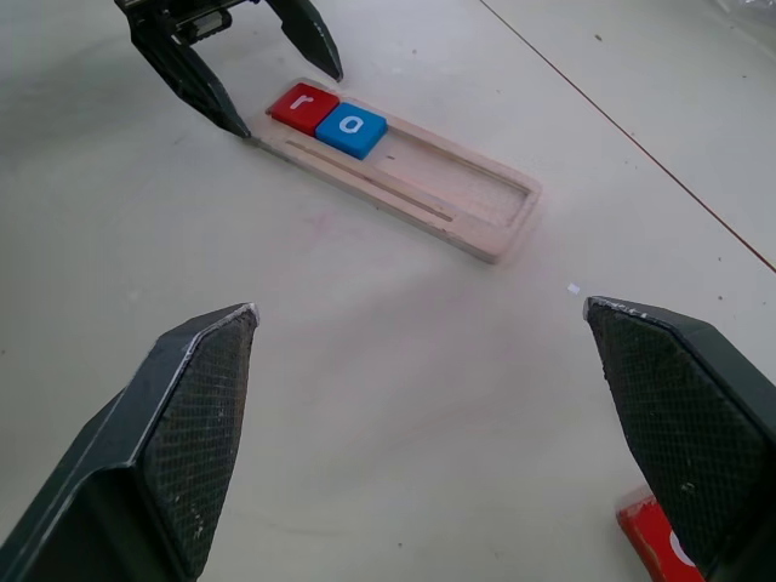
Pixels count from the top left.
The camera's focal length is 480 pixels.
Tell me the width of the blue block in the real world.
roughly 3.3 cm
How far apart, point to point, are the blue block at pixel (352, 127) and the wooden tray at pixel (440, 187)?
roughly 6.3 cm
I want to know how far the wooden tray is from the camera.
roughly 25.7 cm
